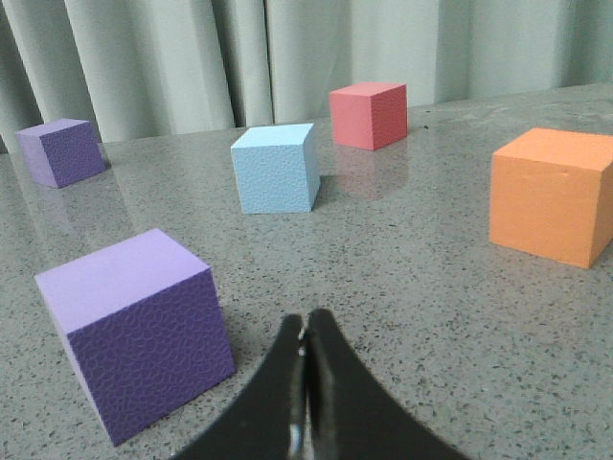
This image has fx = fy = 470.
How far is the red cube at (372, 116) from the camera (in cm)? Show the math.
Real span: about 8.5 cm
Edges: (331, 116), (407, 116)
Apparent span = 407 - 331 = 76 px
Depth = focal length * real span / apparent span = 470 * 8.5 / 76 = 52.6 cm
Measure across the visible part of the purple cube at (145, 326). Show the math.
Real span: about 8.3 cm
Edges: (110, 246), (180, 405)
Apparent span = sqrt((180 - 110)^2 + (405 - 246)^2) = 174 px
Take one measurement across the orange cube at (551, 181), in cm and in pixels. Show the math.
Real span: about 8.5 cm
Edges: (550, 259), (553, 130)
Apparent span = sqrt((553 - 550)^2 + (259 - 130)^2) = 129 px
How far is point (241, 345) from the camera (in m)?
0.249
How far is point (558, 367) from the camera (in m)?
0.211
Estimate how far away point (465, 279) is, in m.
0.279
